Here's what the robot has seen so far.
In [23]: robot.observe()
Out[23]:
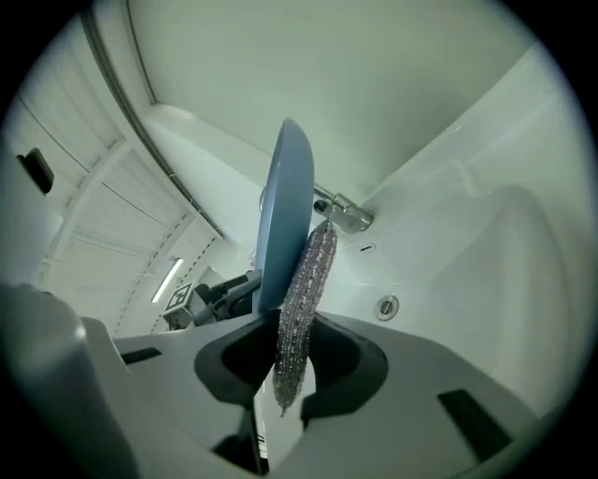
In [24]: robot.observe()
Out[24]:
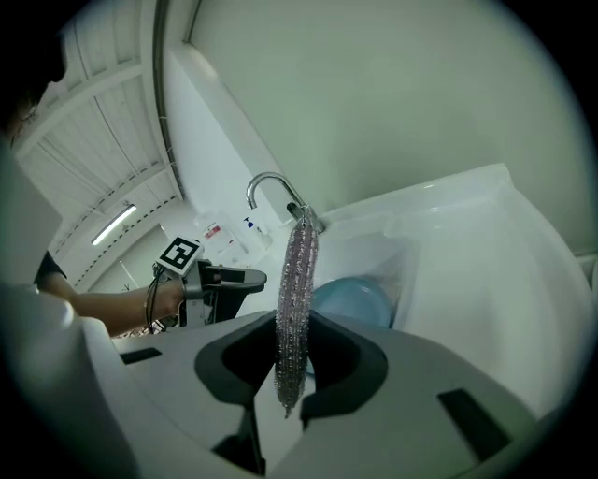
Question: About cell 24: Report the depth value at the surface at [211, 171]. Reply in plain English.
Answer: It's 95.2 centimetres away.

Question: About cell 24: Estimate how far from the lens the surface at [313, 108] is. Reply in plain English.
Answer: Maybe 40.1 centimetres.

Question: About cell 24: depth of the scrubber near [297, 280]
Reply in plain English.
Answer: About 9.0 centimetres.

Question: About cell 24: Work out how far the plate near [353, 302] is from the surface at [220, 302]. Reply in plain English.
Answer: 29.0 centimetres

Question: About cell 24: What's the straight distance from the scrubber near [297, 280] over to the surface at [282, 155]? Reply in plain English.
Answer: Straight line: 69.8 centimetres.

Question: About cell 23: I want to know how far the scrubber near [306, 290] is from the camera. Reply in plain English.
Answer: Around 8.7 centimetres.

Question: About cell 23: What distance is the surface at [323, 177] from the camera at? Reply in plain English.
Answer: I'd estimate 54.6 centimetres.

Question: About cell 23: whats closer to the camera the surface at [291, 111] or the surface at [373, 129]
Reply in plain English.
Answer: The surface at [373, 129] is in front.

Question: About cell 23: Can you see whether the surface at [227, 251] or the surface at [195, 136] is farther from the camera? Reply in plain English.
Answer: My answer is the surface at [227, 251].

